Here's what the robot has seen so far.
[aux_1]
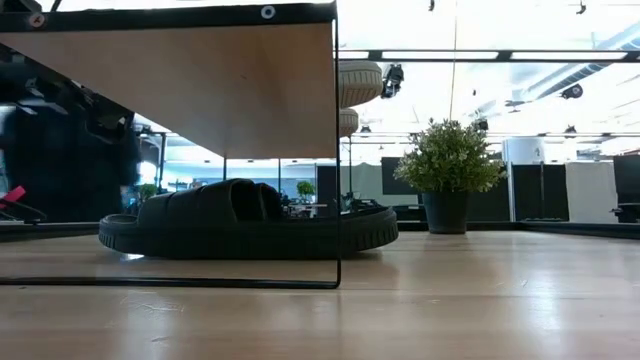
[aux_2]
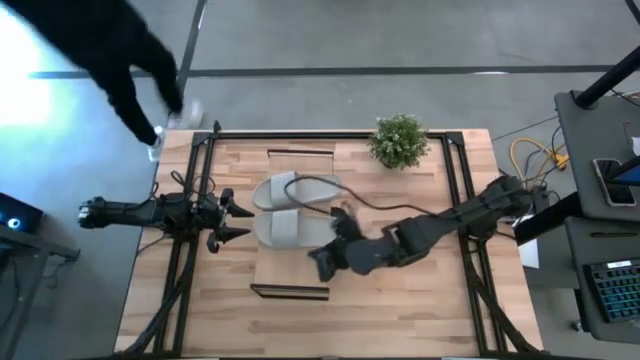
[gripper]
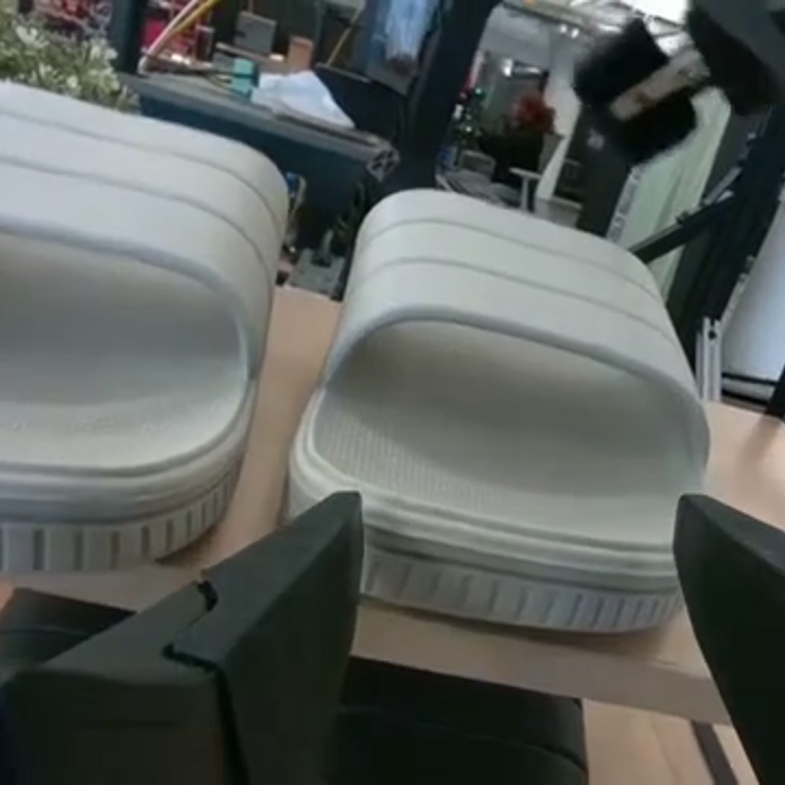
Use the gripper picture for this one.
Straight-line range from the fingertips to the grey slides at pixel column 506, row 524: 4.0 cm.
